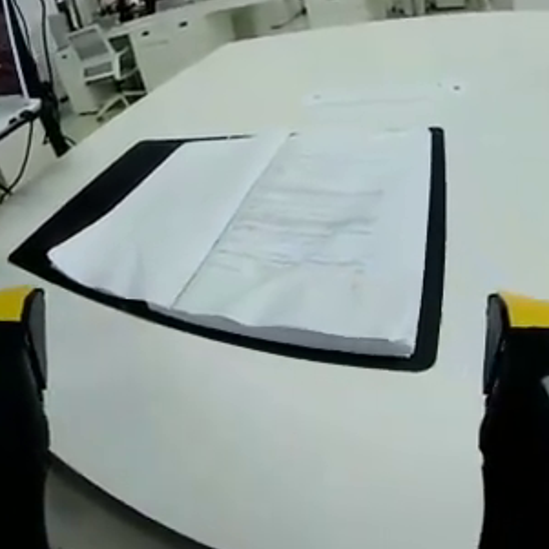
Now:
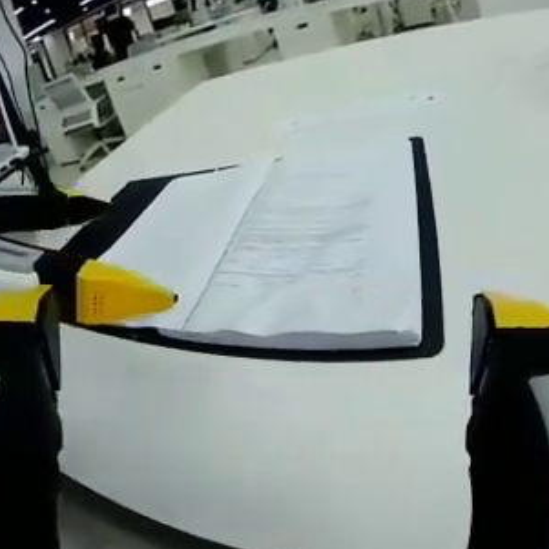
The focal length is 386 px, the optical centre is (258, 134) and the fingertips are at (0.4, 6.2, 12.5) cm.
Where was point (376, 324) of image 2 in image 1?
[370, 329]
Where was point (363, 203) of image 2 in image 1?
[375, 193]
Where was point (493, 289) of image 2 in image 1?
[507, 290]
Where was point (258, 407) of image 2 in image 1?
[241, 400]
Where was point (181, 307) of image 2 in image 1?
[173, 283]
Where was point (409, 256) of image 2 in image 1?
[414, 257]
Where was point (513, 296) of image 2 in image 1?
[527, 297]
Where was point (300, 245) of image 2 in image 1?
[303, 230]
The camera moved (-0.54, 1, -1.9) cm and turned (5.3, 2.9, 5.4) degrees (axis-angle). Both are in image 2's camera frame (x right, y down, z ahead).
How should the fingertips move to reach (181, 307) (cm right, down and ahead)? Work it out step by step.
In image 1: (173, 283)
Lens distortion: too large to triangulate
Estimated depth ~ 30.8 cm
Right of the camera ~ -6.7 cm
Down from the camera ~ 15.1 cm
From the fingertips = (right, down, depth) - fingertips = (-6.7, 15.1, 30.8) - (0.4, 6.2, 12.5) = (-7.1, 8.9, 18.3) cm
Between the fingers? no
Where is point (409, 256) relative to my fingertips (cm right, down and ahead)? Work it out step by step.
In image 1: (414, 257)
Lens distortion: noticeable, but triangulation still works here
Corrected for the turn = (414, 257) rotated by (-5.3, -2.9, -5.4) degrees = (409, 280)
Shift in y = 280 - 256 = 24 px
Pixels from centre = 280 - 134 = 146 px
Depth = (focal length * move down - pixels from centre * move ahead) / shift = (386 * 1 - 146 * (-1.9)) / 24 = (386 - (-277.4)) / 24 = 663.4 / 24 = 27.6 cm
Right of the camera ~ 11.9 cm
Down from the camera ~ 9.6 cm
From the fingertips = (right, down, depth) - fingertips = (11.9, 9.6, 27.6) - (0.4, 6.2, 12.5) = (11.5, 3.4, 15.1) cm
Between the fingers? no
